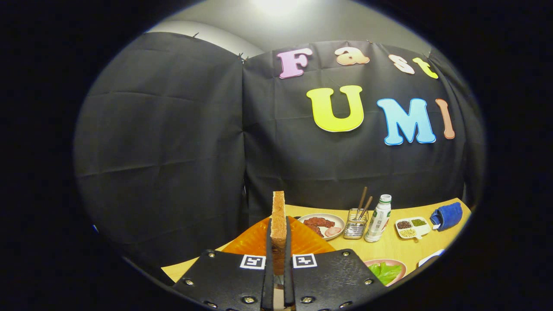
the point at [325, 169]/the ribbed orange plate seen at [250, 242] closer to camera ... the ribbed orange plate seen at [250, 242]
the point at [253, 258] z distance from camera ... 6.3 centimetres
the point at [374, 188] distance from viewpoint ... 61.2 centimetres
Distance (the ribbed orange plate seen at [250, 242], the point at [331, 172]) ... 68.0 centimetres
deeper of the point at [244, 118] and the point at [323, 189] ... the point at [244, 118]
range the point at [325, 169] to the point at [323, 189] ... 12.4 centimetres
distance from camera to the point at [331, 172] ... 70.8 centimetres
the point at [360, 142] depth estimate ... 64.3 centimetres
